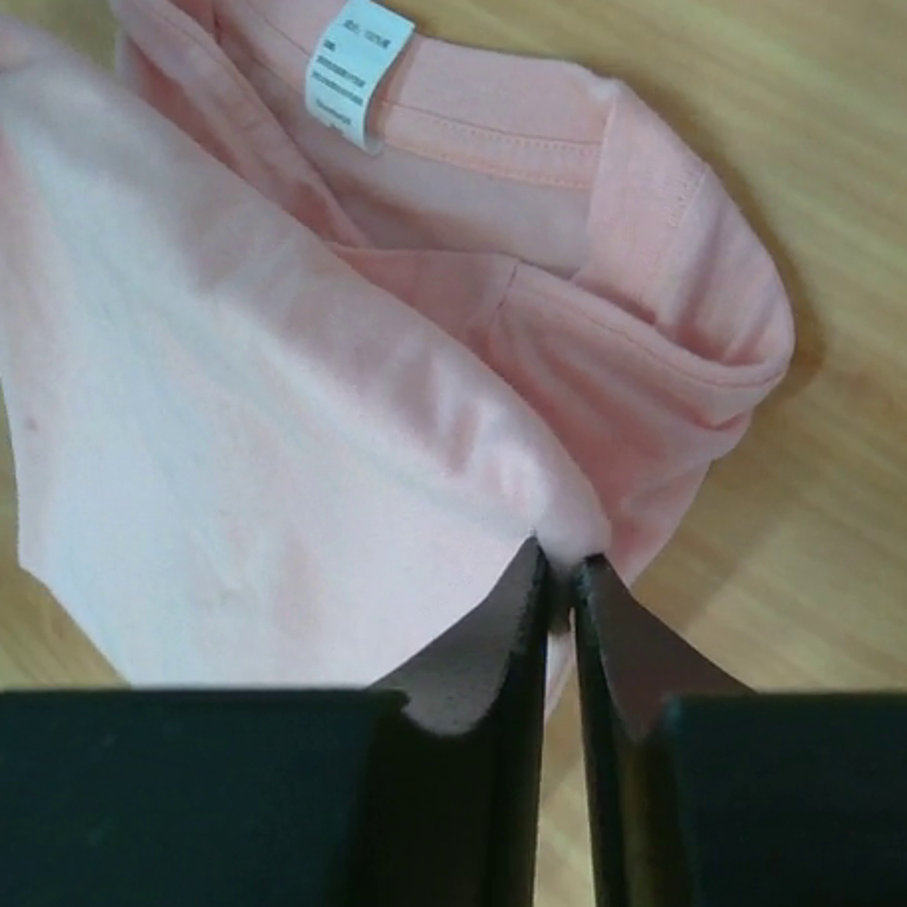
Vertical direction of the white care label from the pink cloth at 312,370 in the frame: up
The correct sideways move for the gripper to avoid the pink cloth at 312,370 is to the right.
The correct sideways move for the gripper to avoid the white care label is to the right.
